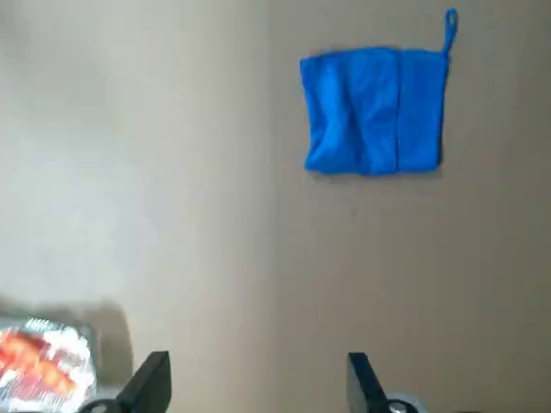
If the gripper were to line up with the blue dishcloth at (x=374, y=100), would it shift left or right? Right.
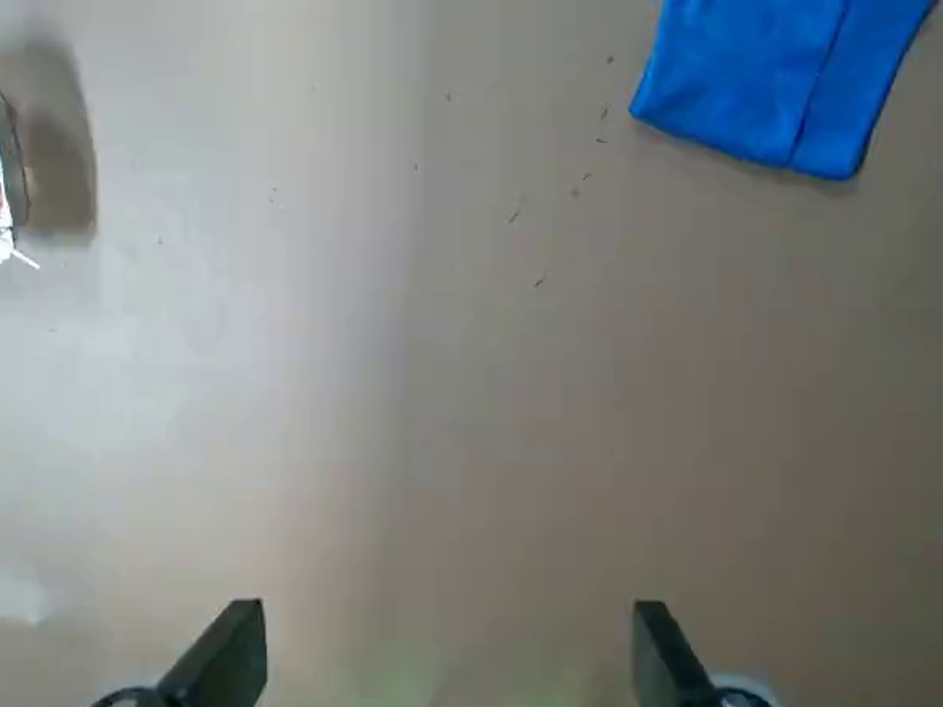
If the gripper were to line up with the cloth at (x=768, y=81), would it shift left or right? Right.
